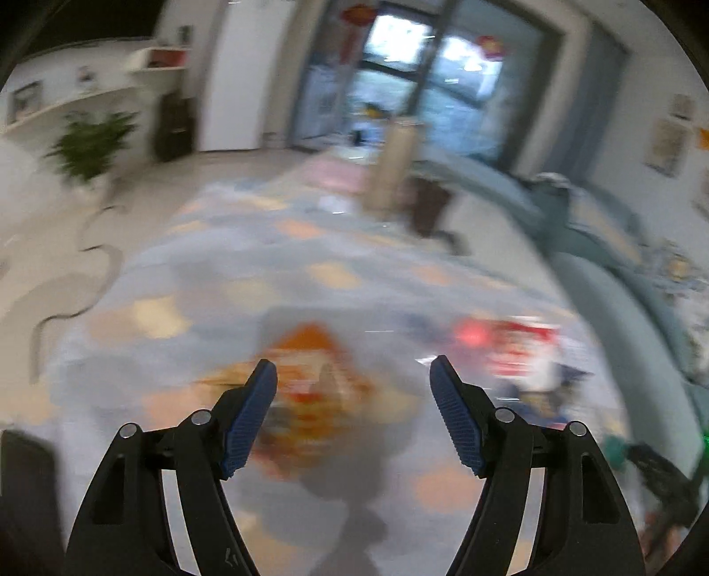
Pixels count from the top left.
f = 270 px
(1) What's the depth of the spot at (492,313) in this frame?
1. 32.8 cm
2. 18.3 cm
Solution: 1. 32.8 cm
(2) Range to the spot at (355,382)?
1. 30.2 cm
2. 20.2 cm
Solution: 2. 20.2 cm
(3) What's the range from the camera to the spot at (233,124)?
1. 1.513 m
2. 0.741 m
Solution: 1. 1.513 m
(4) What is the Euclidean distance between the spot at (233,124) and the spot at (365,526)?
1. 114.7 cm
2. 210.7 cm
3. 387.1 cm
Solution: 2. 210.7 cm
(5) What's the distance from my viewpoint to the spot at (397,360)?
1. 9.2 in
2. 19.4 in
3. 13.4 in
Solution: 1. 9.2 in
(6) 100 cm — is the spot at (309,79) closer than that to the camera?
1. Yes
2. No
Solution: 2. No
